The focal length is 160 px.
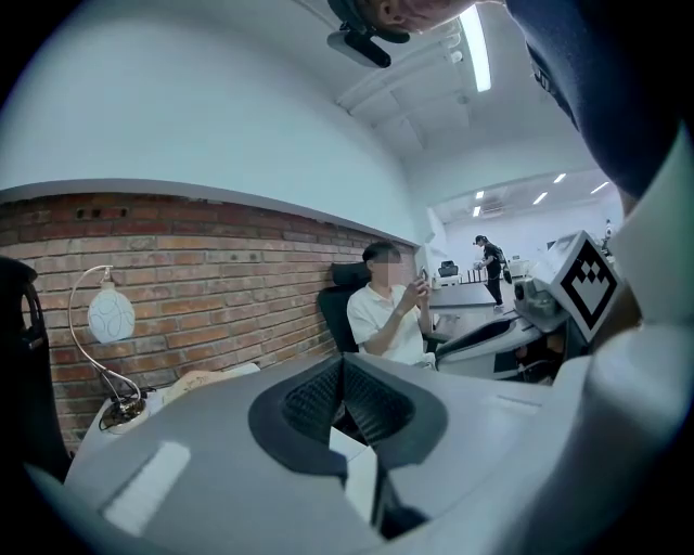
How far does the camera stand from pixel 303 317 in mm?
839

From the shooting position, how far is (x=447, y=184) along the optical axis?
2233 mm

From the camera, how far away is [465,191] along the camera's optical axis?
208.5 centimetres

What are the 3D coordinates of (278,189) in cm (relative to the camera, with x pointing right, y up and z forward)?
(-29.0, 38.8, 65.4)

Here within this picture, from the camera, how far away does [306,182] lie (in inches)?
31.05

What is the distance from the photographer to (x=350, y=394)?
94 millimetres

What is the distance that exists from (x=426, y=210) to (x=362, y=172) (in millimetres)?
1701

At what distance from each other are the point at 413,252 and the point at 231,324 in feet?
8.704

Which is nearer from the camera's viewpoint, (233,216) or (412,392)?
(412,392)

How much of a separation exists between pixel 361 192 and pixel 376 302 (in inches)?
35.62

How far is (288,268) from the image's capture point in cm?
81.4

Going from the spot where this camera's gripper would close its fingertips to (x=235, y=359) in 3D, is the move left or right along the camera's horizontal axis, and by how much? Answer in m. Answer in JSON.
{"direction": "left", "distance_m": 0.441}

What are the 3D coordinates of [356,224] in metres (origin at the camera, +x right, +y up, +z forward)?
(0.093, 0.368, 1.147)

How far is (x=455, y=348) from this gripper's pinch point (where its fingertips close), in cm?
10.7

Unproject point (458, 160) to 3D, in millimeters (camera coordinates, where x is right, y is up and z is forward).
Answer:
(1895, 1902, 2048)

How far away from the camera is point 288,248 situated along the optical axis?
82.4 cm

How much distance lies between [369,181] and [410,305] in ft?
3.951

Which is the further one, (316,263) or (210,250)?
(316,263)

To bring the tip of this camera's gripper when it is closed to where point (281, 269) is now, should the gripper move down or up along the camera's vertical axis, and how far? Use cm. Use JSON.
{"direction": "up", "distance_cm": 8.6}

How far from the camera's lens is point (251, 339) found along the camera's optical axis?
0.618m

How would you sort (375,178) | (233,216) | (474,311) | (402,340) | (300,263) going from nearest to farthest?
1. (233,216)
2. (402,340)
3. (300,263)
4. (474,311)
5. (375,178)

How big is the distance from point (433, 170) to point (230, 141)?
9.829 ft

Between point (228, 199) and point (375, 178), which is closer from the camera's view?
point (228, 199)

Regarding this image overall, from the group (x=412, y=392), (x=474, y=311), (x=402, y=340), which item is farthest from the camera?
(x=474, y=311)

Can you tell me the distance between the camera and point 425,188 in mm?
2439

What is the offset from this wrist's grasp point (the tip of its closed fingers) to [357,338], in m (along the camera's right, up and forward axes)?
(0.062, -0.260, 0.674)

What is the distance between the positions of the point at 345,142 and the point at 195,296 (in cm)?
149.2
